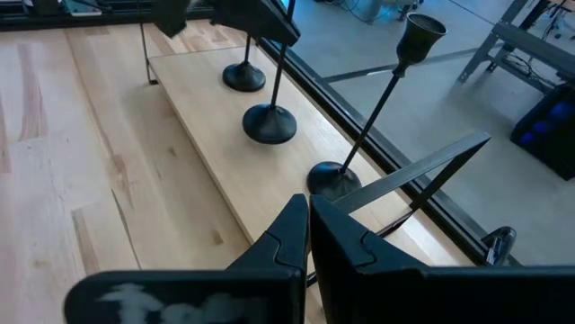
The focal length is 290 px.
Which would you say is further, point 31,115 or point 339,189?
point 31,115

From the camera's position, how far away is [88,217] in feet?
1.043

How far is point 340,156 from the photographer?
1.311 feet

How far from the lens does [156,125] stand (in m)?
0.429

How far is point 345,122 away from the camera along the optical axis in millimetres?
504

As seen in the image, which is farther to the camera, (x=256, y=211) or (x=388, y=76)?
(x=388, y=76)

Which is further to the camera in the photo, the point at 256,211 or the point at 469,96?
the point at 469,96

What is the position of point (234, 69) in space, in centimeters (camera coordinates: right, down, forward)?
(-8.3, -14.3, 45.9)

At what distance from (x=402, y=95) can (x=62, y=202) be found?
2388 millimetres

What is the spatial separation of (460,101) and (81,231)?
2.790 meters

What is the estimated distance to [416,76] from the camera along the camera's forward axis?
8.496 feet

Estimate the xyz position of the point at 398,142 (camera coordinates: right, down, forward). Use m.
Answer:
(0.734, -0.120, 1.917)

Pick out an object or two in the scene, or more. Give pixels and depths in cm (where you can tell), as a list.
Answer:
- wooden shelf board (193,99): 41.4 cm
- stem (277,80)

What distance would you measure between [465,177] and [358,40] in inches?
66.12

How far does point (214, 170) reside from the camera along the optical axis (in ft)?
1.113

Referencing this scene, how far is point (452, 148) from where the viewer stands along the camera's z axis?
0.790 ft

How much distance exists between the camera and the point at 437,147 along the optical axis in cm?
197.4

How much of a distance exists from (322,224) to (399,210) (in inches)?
12.05
